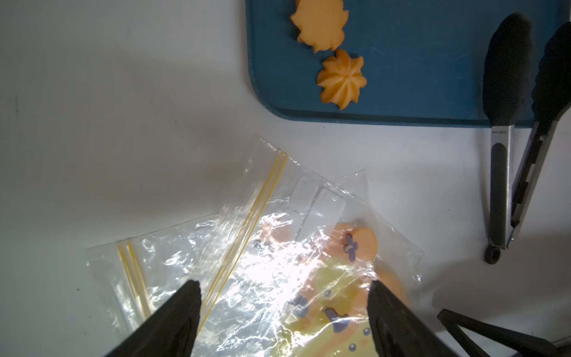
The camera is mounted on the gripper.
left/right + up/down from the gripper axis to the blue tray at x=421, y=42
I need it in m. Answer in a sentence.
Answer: Go 0.128 m right and 0.109 m up.
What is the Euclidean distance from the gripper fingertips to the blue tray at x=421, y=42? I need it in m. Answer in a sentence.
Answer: It's 0.231 m.
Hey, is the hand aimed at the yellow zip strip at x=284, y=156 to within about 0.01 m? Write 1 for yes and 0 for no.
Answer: 0
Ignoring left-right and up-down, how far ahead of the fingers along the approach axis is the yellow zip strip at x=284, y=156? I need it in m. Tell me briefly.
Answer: Roughly 0.093 m.
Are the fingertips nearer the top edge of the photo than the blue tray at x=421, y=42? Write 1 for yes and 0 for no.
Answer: 0.
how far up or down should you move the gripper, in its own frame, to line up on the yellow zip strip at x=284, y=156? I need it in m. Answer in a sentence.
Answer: Move the gripper 0.027 m up.
